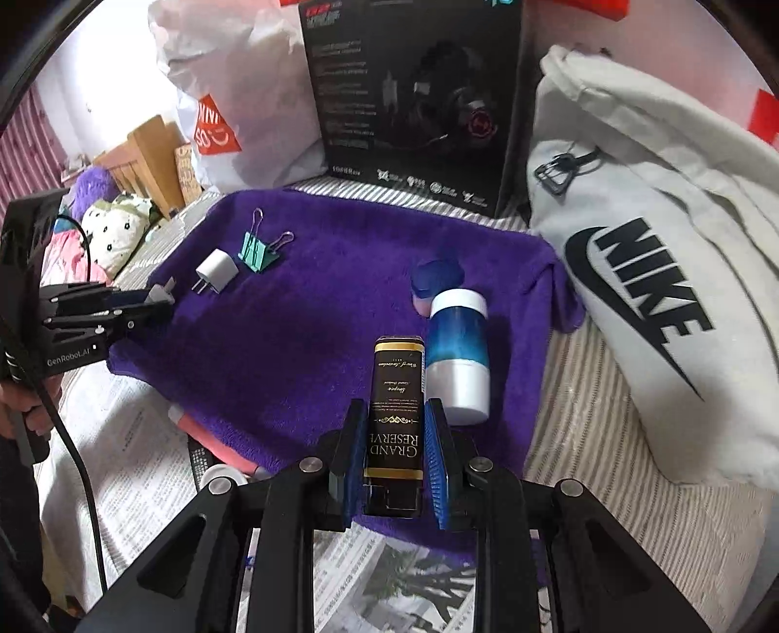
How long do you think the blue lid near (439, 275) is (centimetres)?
3.5

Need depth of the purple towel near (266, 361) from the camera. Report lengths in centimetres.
19.6

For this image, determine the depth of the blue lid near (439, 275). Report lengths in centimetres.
18.5

